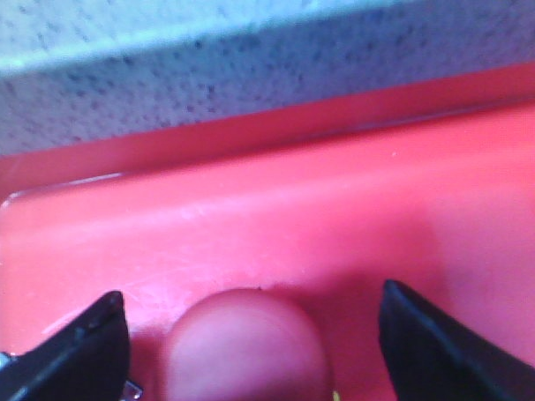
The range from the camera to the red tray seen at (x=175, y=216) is 178 millimeters.
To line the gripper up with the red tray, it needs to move 34 millimeters to the left.
